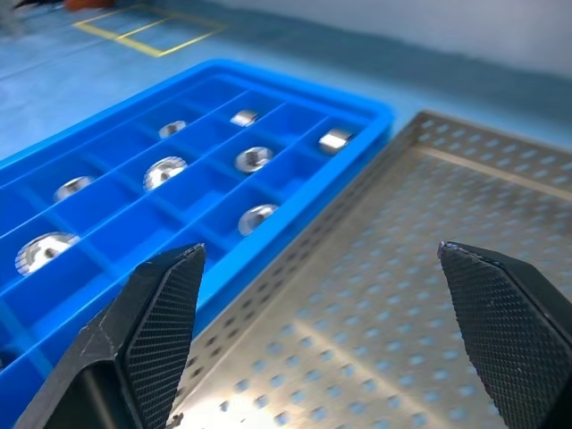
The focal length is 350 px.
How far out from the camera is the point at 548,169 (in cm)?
30.5

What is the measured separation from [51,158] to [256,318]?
22.9 cm

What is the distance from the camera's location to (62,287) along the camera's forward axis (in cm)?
24.7

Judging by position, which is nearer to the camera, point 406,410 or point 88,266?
point 406,410

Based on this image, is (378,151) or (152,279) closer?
(152,279)

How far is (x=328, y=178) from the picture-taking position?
10.55 inches

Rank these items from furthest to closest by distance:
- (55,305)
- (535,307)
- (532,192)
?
(532,192)
(55,305)
(535,307)

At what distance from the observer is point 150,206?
0.926 ft

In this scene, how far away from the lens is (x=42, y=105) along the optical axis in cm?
52.5

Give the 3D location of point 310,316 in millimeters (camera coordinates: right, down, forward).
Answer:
(21, 74, 255)

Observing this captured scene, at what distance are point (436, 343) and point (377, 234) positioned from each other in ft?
0.327

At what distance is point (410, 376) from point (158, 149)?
0.908ft

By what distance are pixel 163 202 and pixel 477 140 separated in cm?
29.0

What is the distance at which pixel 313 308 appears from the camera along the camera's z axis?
259 mm

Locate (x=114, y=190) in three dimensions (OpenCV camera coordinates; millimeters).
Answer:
(-144, -21, 307)

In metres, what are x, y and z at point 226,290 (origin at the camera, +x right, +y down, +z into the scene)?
(-0.032, 0.044, 0.208)

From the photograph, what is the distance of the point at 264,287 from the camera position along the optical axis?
0.243 meters

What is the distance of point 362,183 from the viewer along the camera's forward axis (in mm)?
313

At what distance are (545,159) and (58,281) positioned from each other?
398 millimetres

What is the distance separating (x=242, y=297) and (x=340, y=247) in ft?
0.350

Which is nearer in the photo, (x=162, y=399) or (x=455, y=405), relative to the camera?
(x=162, y=399)

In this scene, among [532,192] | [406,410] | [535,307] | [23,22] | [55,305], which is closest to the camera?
[535,307]

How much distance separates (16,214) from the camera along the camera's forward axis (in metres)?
0.296
